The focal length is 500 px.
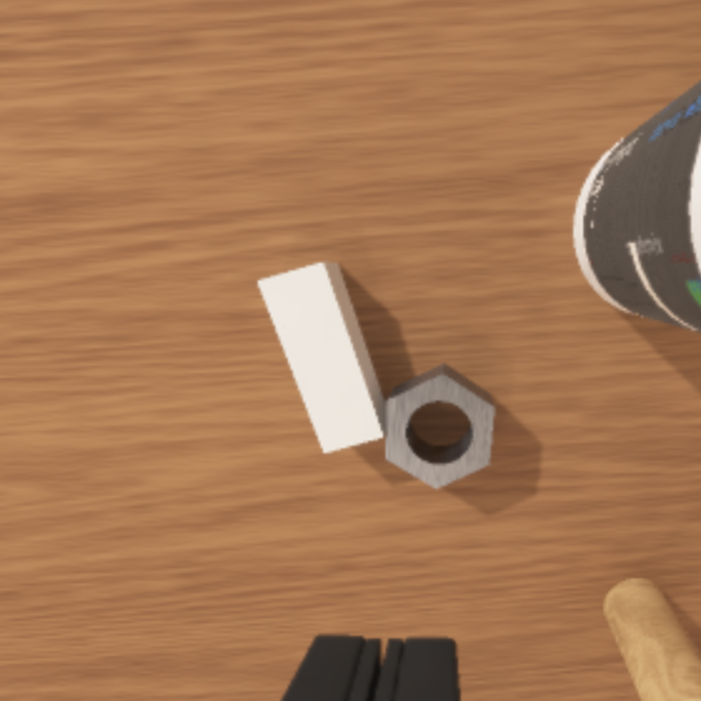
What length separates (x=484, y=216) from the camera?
0.183m

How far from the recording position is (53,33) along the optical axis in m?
0.206

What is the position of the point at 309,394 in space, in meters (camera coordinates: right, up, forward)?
(-0.010, -0.017, 0.185)

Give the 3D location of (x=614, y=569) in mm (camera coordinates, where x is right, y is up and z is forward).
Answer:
(118, -98, 191)

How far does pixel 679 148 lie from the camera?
0.092m

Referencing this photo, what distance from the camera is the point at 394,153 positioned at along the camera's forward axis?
0.188m

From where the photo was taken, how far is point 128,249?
21.3cm

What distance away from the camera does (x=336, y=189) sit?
194mm

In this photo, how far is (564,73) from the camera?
17.1cm

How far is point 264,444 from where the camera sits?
0.707 feet
